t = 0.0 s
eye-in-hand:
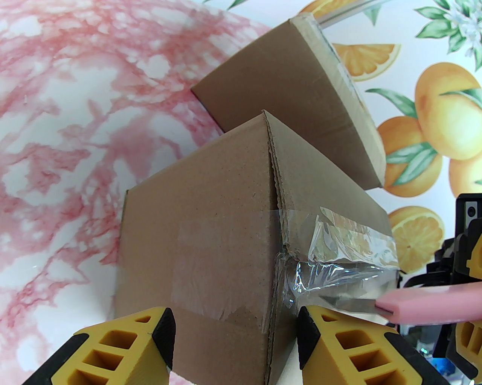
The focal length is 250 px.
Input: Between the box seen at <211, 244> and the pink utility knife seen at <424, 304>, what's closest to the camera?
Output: pink utility knife
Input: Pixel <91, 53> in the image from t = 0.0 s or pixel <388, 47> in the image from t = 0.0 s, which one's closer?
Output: pixel <91, 53> in the image from t = 0.0 s
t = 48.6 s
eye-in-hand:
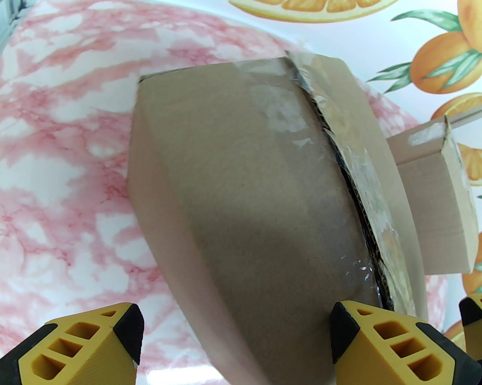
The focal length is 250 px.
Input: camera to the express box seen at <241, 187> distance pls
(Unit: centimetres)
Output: 8.3
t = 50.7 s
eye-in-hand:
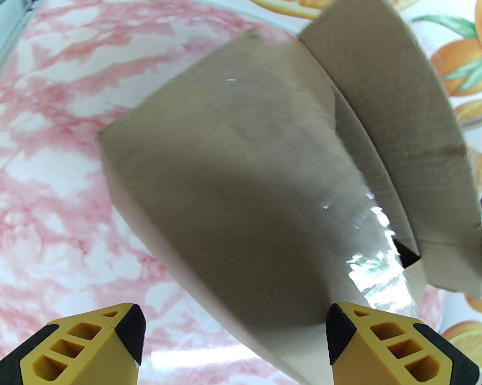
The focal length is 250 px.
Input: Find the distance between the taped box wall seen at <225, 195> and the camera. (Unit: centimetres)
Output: 8.5
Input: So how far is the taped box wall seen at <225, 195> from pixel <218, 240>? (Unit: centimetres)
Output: 1.5
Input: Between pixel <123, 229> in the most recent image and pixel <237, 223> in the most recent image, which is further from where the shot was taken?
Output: pixel <123, 229> in the most recent image
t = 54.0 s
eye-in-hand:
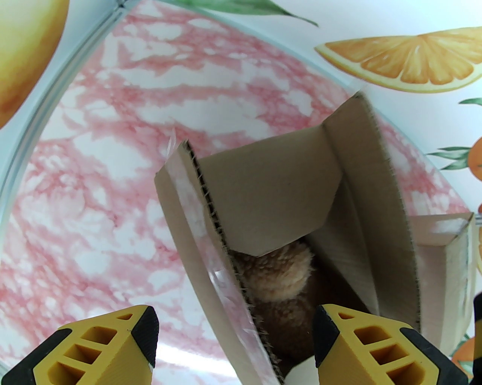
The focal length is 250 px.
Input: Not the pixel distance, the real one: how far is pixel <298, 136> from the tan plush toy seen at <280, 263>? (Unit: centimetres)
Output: 8.8
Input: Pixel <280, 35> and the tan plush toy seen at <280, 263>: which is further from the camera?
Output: pixel <280, 35>
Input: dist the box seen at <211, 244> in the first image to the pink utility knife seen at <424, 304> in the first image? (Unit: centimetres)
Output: 9.4
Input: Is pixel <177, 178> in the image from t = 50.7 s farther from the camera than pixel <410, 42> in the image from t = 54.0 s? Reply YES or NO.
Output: NO
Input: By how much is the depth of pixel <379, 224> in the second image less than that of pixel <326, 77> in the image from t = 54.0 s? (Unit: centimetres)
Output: 29.5
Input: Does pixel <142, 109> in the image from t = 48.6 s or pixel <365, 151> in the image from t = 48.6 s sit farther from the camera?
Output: pixel <365, 151> in the image from t = 48.6 s
